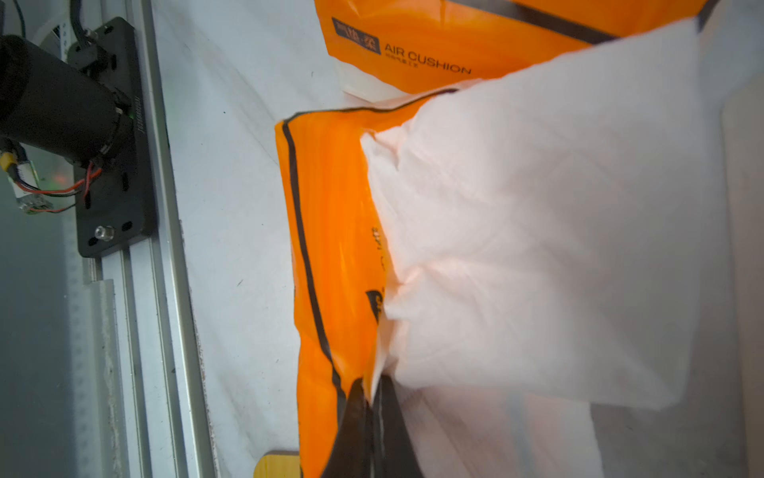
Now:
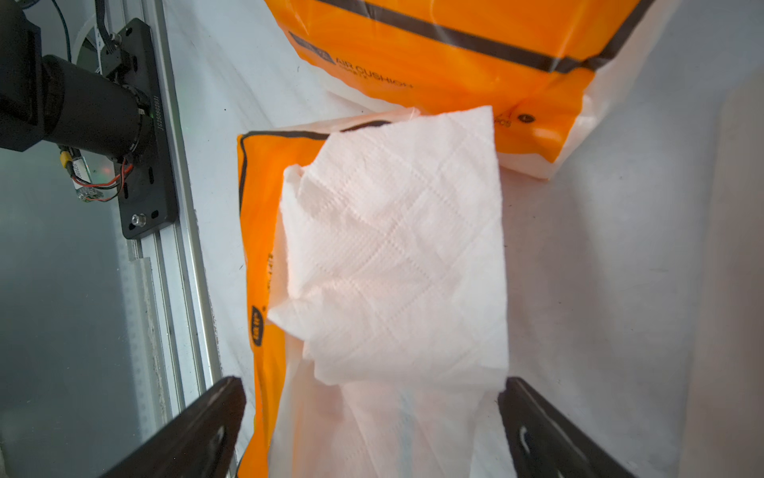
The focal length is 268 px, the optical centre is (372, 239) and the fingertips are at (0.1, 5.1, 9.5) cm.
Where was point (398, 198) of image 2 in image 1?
[530, 166]
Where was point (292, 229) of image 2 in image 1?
[391, 207]
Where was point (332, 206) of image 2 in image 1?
[438, 181]
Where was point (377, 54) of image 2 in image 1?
[441, 35]
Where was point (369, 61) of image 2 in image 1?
[428, 44]
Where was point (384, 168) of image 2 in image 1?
[510, 128]
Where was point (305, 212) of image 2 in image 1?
[409, 187]
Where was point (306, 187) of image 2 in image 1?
[407, 158]
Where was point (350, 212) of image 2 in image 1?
[460, 187]
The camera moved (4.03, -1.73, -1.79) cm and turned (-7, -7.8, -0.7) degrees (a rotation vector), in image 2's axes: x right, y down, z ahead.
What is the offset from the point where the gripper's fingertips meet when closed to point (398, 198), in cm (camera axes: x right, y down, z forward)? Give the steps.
In image 1: (530, 166)
Lens distortion: small
With the camera's turn undone = (530, 166) rotated by (7, 7.8, 0.7) degrees = (594, 122)
Parallax in x = 594 − 398 = 196 px
Pixels from centre = 594 − 372 = 222 px
Depth = (focal length × move right − pixels from centre × move ahead) ÷ parallax = (268 × 4.03 − 222 × (-1.79)) ÷ 196 = (1080.04 − (-397.38)) ÷ 196 = 1477.42 ÷ 196 = 7.5 cm
Right of the camera = (x − centre x) × depth ÷ focal length = (398 − 372) × 7.5 ÷ 268 = 0.7 cm
Down from the camera = (y − centre y) × depth ÷ focal length = (198 − 239) × 7.5 ÷ 268 = -1.1 cm
Offset = (right, down, depth) − fingertips = (0.7, -1.1, 7.5) − (0.1, 5.1, 9.5) = (0.6, -6.2, -2.0) cm
Between the fingers? no
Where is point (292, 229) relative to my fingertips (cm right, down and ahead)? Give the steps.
In image 1: (391, 207)
Lens distortion: small
With the camera's turn undone = (391, 207) rotated by (7, 7.8, 0.7) degrees = (430, 173)
Parallax in x = 430 − 292 = 138 px
Pixels from centre = 430 − 372 = 58 px
Depth = (focal length × move right − pixels from centre × move ahead) ÷ parallax = (268 × 4.03 − 58 × (-1.79)) ÷ 138 = (1080.04 − (-103.82)) ÷ 138 = 1183.86 ÷ 138 = 8.6 cm
Right of the camera = (x − centre x) × depth ÷ focal length = (292 − 372) × 8.6 ÷ 268 = -2.6 cm
Down from the camera = (y − centre y) × depth ÷ focal length = (229 − 239) × 8.6 ÷ 268 = -0.3 cm
Offset = (right, down, depth) − fingertips = (-2.6, -0.3, 8.6) − (0.1, 5.1, 9.5) = (-2.7, -5.4, -0.9) cm
Between the fingers? no
